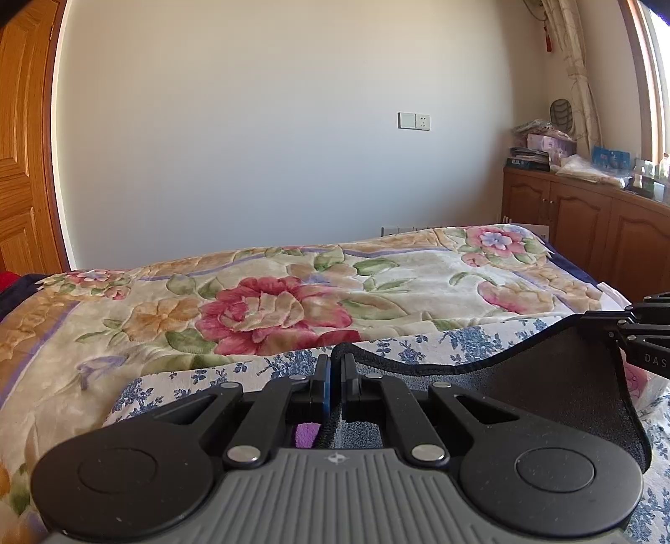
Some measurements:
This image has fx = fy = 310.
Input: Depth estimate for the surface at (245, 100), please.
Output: 1.21 meters
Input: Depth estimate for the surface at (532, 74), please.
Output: 1.31 meters
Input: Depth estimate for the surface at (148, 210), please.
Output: 1.32 meters
